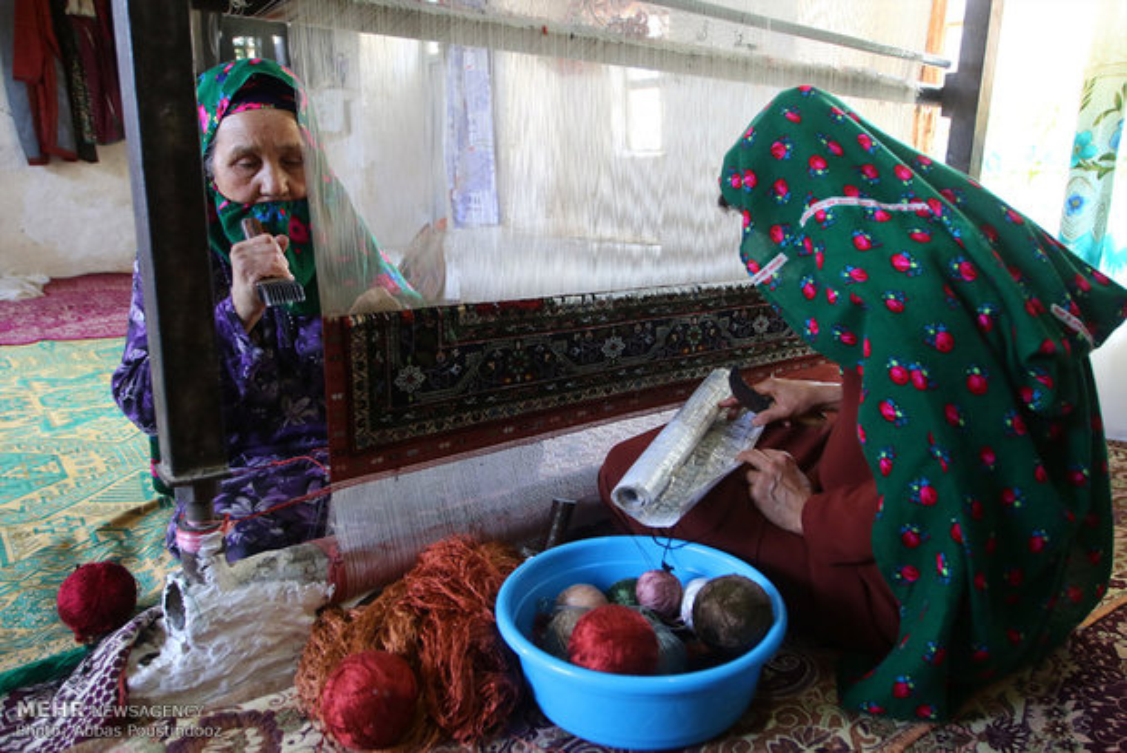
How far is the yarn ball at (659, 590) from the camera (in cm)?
124.1
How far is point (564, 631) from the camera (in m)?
1.139
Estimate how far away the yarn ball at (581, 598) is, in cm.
120.4
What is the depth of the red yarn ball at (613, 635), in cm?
103.4
